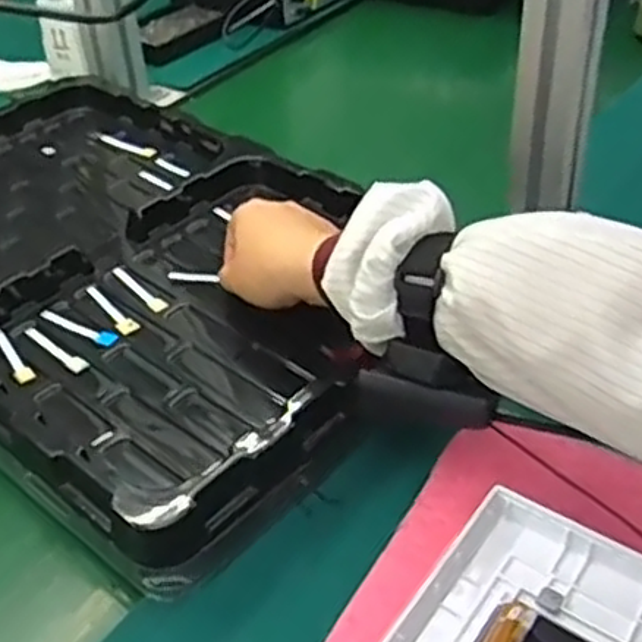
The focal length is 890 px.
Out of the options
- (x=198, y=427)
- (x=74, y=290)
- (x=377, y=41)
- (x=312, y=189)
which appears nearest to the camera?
(x=198, y=427)

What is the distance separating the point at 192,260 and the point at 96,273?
6.8cm

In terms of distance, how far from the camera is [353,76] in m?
1.029

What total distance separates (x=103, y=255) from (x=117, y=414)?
0.156m

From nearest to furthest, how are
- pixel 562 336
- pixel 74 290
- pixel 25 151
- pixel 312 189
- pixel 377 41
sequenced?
pixel 562 336
pixel 74 290
pixel 312 189
pixel 25 151
pixel 377 41

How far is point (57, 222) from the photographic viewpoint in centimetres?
67.6

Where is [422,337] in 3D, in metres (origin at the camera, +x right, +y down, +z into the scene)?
(0.050, 0.008, 0.446)

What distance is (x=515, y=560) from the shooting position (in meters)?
0.419

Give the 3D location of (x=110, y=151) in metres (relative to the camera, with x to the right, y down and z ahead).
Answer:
(-0.180, -0.145, 0.750)

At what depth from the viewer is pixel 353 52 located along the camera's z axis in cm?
101.9

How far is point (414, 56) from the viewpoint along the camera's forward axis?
3.334 feet

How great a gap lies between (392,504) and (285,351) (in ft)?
0.398

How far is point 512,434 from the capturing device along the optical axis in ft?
1.504

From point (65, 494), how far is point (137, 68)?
0.497 m

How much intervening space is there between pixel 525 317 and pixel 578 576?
4.83 inches

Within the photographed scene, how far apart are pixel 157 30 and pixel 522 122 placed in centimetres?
55.8

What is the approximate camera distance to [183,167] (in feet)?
2.374

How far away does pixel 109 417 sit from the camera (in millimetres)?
513

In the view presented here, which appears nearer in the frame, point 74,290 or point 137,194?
point 74,290

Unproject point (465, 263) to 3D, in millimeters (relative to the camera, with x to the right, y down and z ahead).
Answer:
(66, -27, 411)

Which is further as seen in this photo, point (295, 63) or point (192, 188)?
point (295, 63)

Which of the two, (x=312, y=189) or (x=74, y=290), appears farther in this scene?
(x=312, y=189)

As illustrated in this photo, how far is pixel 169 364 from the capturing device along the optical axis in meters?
0.546
